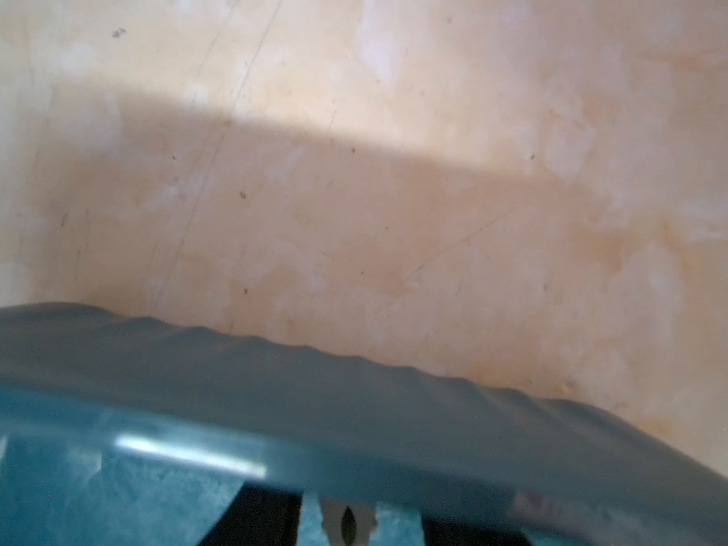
Input: Camera distance of the surface at (533,275) in centimetres? Just the number.
Output: 10.1
Input: Let me know the depth of the surface at (518,242). Answer in centimetres. Just the number.
Output: 10.0
Input: If you measured straight from the surface at (7,454) to the surface at (533,275) with a ruler, what would you get in centimetres? Just the number.
Output: 17.7
Input: how far away is the surface at (7,454) from the camera in this shot
Answer in centimetres. Just the number.
Output: 9.4
Input: At what distance from the camera does the surface at (279,53) appear in centimetres? Just the number.
Output: 9.3
Input: Compute the depth of the surface at (127,53) in camera coordinates. Answer in centimetres. Just the number.
Output: 9.1
Input: Please tell me the depth of the surface at (404,290) as seen from the camera. Answer in centimetres. Just the number.
Output: 9.9
Input: How far away from the viewer does the surface at (397,202) sit in centimetres? Just the number.
Output: 9.8
